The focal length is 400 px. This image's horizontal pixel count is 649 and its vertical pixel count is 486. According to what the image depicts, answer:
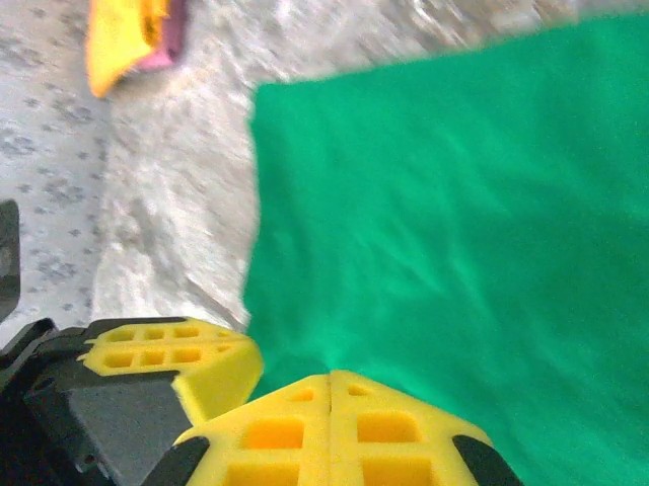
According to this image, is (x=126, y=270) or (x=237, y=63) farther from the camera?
(x=126, y=270)

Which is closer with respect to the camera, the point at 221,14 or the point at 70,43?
the point at 221,14

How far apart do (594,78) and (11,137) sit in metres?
0.640

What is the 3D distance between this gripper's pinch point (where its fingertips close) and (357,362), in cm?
9.5

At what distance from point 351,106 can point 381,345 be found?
0.387ft

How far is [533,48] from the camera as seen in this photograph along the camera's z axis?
14.0 cm

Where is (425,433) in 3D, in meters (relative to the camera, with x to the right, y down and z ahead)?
(0.016, 0.031, 0.064)

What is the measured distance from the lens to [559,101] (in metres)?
0.133

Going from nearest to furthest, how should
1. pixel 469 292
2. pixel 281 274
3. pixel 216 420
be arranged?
pixel 216 420
pixel 469 292
pixel 281 274

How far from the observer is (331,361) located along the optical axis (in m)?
0.196

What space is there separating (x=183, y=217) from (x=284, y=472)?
31.5 cm

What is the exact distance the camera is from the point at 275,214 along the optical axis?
23.8 cm

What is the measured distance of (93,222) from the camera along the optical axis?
59.7 centimetres

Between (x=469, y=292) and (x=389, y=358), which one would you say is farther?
(x=389, y=358)

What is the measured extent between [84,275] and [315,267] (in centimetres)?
53.5

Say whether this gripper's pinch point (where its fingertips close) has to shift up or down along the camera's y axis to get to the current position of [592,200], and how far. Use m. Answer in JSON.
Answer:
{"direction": "up", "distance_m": 0.049}

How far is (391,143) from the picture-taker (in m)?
0.182

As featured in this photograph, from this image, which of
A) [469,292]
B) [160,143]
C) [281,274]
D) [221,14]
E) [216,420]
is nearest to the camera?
[216,420]

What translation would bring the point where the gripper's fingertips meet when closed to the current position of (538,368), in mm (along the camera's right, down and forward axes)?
(71, 7, 40)

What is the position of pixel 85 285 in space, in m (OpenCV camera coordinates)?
(-0.370, 0.064, 0.606)

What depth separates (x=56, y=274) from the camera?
1.893 feet

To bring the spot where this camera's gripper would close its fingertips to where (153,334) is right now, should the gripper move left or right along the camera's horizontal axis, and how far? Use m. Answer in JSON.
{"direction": "left", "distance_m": 0.073}

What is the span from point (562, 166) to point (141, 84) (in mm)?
445

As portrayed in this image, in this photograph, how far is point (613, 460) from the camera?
118 millimetres

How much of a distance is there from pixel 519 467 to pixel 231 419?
117mm

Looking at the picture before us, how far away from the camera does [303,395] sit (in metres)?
0.081

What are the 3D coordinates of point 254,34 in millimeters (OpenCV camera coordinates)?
(-51, -147, 277)
